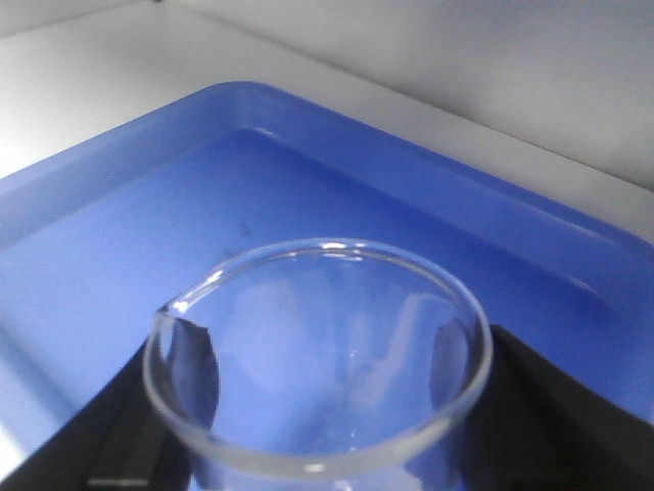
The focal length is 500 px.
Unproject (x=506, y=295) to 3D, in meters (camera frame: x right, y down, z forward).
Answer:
(0.100, 0.036, 0.279)

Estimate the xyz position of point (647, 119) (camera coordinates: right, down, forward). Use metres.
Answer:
(0.213, -0.073, 0.337)

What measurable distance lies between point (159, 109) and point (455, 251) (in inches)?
8.60

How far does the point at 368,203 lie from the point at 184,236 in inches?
4.71

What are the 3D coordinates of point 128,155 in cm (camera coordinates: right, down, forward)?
(-12.7, -4.7, 32.6)

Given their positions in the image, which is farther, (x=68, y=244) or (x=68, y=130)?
(x=68, y=130)

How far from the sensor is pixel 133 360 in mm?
91

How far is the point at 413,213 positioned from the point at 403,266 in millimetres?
219

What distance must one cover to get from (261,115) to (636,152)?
10.53 inches

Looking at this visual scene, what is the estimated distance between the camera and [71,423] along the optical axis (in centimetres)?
7.5

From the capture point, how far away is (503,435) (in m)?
0.077

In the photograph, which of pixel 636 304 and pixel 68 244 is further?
pixel 68 244

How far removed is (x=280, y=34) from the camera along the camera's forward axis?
518mm

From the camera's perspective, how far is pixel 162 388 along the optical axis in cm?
8.4

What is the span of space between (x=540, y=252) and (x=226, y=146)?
0.752ft

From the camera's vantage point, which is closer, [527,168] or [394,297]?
[394,297]

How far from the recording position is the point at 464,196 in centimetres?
31.0

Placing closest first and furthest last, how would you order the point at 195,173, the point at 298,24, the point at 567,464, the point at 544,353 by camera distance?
the point at 567,464 < the point at 544,353 < the point at 195,173 < the point at 298,24

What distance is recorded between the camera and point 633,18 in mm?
318

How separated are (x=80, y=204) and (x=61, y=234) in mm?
22

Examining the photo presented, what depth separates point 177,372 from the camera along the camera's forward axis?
0.297ft

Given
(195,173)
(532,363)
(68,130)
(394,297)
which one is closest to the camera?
(532,363)

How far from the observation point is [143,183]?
0.335 m
